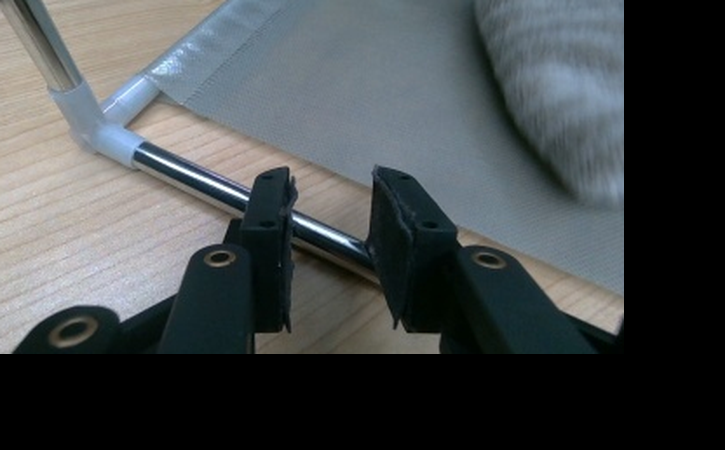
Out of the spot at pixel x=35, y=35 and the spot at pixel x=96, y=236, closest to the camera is the spot at pixel x=35, y=35.
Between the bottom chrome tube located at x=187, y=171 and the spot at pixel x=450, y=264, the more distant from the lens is the bottom chrome tube located at x=187, y=171.
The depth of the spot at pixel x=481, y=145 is 14.9 centimeters.
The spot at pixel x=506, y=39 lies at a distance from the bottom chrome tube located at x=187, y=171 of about 14.1 centimeters.
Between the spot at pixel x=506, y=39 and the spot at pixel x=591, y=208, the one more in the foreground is the spot at pixel x=591, y=208.
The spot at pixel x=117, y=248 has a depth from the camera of 11.3 centimeters.
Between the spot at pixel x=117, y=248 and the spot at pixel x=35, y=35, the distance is 6.3 centimeters.
